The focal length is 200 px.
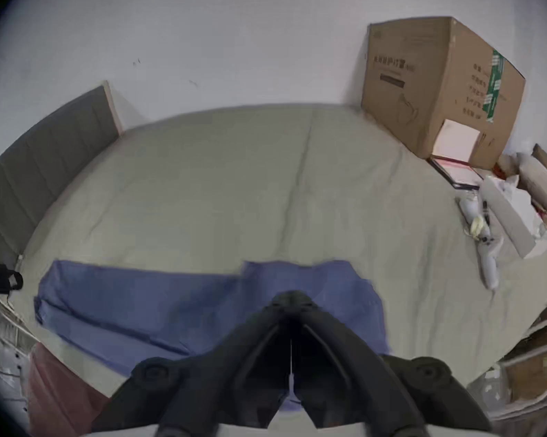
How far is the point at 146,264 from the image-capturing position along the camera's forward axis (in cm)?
29.3

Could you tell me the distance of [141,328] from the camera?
0.703 feet

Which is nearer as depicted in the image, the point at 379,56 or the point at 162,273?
the point at 162,273

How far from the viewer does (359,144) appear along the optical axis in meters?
0.548

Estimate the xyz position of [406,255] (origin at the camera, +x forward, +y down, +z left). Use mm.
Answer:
(273, 64, -219)

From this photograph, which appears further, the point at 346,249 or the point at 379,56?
the point at 379,56

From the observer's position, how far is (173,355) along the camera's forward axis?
191 millimetres

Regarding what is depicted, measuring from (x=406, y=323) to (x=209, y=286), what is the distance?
0.921 ft

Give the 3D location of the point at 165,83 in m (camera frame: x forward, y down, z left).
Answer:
(0.811, -0.728, 0.612)

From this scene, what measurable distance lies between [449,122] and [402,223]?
17.46 inches

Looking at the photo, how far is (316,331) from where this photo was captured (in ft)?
0.213

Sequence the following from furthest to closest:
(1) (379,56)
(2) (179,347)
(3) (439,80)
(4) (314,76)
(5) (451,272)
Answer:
(4) (314,76), (1) (379,56), (3) (439,80), (5) (451,272), (2) (179,347)

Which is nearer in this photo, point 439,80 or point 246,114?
point 439,80

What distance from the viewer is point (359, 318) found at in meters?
0.215

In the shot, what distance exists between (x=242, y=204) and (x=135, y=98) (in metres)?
1.132

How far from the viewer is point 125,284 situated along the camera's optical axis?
10.46 inches

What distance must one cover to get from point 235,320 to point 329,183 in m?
0.326

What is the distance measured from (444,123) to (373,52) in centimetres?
56.5

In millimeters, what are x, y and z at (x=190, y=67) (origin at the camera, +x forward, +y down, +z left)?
(766, -774, 451)

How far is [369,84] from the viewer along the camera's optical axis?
75.9 centimetres

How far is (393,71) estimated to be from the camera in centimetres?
53.5

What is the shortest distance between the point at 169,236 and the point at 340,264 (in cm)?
30.1

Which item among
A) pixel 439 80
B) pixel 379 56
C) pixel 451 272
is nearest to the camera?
pixel 451 272
